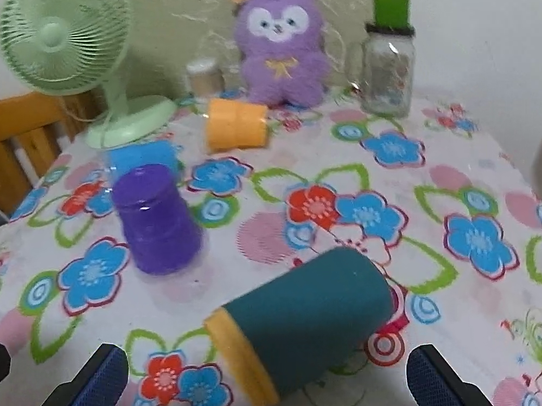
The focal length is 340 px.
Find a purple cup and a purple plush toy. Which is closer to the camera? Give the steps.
Purple cup: at (160, 229), depth ≈ 24.9 cm
Purple plush toy: at (277, 31), depth ≈ 42.0 cm
Comparison: 24.9 < 42.0
Closer: purple cup
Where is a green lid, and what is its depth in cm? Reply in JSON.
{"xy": [389, 8], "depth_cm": 33.9}
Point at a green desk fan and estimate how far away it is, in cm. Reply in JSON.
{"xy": [67, 16], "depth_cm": 29.0}
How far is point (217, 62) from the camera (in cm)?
51.8
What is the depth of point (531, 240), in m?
0.26
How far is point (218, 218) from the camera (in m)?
0.33
